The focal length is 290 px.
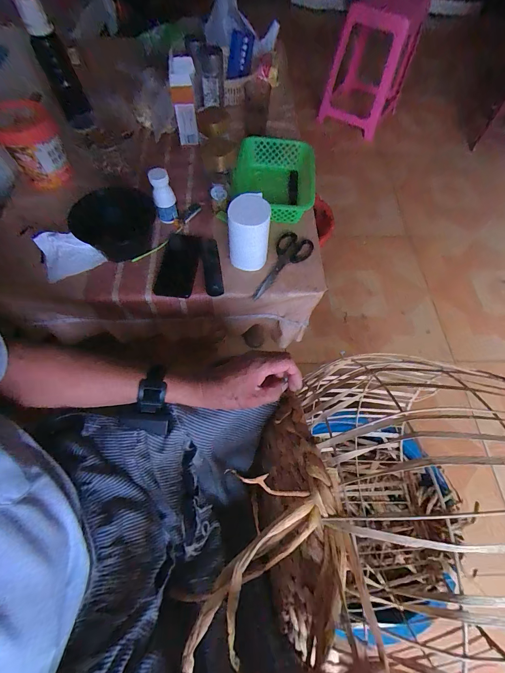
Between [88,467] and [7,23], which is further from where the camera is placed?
[7,23]

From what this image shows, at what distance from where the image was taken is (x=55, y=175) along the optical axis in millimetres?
690

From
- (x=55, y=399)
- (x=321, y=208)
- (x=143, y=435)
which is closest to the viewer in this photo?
(x=55, y=399)

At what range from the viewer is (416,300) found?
3.628 ft

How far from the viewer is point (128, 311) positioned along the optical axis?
642 mm

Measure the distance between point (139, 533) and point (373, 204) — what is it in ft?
4.965

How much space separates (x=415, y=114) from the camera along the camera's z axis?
1.459m

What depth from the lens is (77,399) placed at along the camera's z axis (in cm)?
38.8

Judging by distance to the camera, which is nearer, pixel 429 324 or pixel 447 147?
pixel 429 324

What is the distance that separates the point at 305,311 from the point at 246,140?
0.464m

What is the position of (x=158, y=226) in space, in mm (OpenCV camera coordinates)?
(-216, -254, 674)

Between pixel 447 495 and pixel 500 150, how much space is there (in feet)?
5.800

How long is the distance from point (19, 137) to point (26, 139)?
12 mm

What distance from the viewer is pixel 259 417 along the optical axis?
0.484 meters

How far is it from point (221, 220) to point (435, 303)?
0.878 m

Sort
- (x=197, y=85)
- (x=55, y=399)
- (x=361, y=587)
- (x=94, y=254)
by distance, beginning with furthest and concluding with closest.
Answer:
(x=197, y=85), (x=94, y=254), (x=55, y=399), (x=361, y=587)

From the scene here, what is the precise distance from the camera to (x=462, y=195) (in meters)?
1.479

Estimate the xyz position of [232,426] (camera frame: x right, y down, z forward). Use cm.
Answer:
(-3.2, 14.5, 47.2)

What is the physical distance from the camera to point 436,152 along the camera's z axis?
1.537m

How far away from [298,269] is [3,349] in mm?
511

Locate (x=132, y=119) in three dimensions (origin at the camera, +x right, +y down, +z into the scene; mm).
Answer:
(-342, -621, 834)

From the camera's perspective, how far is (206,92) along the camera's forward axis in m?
0.770

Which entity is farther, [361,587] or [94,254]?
[94,254]
